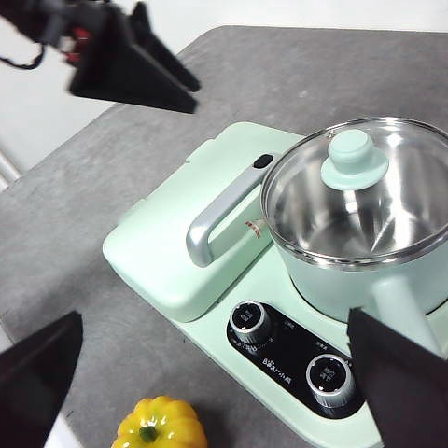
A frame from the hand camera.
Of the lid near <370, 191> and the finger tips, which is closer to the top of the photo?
The lid near <370, 191>

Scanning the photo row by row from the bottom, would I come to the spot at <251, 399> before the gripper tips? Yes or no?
Yes

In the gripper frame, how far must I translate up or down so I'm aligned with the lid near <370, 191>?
0.022 metres down

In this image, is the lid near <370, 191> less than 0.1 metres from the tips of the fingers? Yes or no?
No

